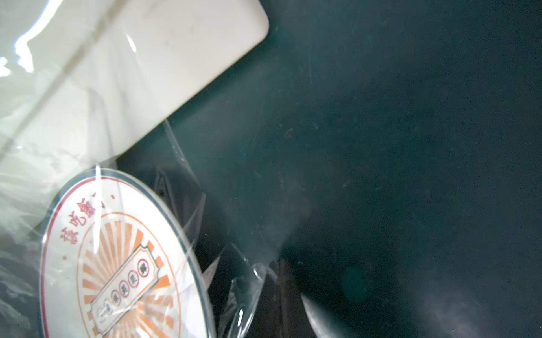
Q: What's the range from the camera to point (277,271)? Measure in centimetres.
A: 8.5
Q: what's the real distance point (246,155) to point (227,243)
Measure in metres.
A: 0.052
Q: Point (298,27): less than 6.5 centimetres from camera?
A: No.
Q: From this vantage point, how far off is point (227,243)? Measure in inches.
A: 4.5
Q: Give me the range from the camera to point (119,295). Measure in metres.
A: 0.137
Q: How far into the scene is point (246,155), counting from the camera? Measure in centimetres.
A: 10.7
